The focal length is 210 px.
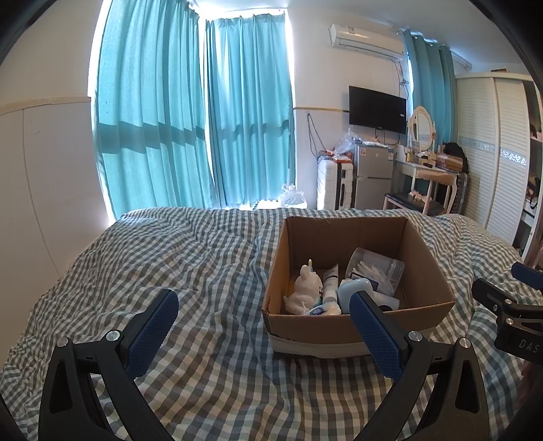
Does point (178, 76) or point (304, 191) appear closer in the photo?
point (178, 76)

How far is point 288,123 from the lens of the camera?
2.021 m

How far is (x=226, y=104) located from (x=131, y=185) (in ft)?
4.993

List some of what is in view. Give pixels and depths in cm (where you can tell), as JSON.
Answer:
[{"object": "open cardboard box", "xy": [424, 271], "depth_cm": 22.5}, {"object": "suitcase", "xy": [334, 184], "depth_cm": 176.1}, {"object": "bed", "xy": [204, 264], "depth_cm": 37.8}, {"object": "white wardrobe", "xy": [492, 153]}, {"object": "white bear toy", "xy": [305, 288], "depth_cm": 25.7}, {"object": "small fridge", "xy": [371, 176], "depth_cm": 172.0}]

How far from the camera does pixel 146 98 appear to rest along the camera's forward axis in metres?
0.900

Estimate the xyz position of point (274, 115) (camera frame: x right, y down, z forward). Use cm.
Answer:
(11.9, -124.5, 198.3)

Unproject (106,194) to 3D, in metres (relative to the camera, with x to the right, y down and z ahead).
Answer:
(-0.665, -0.161, 0.687)

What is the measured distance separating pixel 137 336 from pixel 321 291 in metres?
0.241

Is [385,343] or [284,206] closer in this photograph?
[385,343]

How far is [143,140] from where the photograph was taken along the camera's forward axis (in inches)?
37.20

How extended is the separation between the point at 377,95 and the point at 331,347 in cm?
240.1

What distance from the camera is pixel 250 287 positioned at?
1.135 ft

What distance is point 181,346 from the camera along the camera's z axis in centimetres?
19.3

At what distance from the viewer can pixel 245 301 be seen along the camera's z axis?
1.048 feet

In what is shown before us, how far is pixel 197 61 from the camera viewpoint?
1483 mm

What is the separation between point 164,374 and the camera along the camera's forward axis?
150 mm

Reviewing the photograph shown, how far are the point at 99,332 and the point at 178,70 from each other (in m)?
1.738

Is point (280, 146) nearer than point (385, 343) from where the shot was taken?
No
